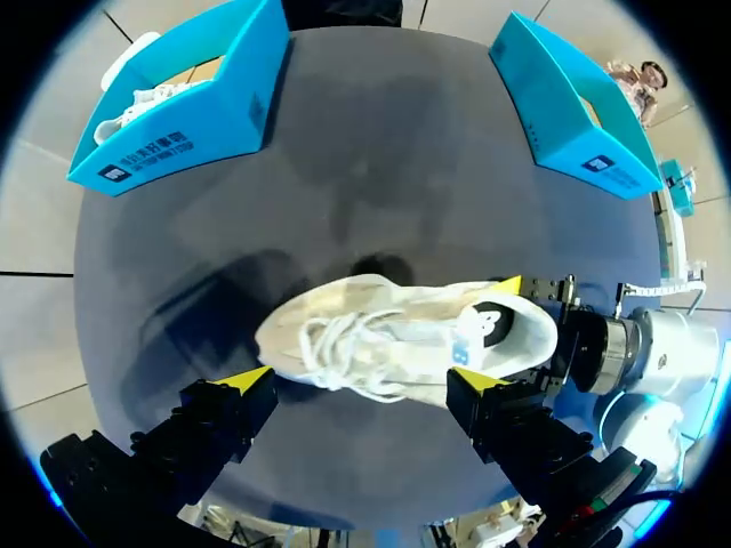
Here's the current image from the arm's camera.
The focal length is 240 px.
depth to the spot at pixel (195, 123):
17.7cm.
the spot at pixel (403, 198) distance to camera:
27.2cm.
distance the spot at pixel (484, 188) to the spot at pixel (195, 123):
36.3cm.
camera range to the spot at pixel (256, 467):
26.2cm.
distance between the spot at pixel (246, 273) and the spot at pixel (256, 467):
30.0cm.
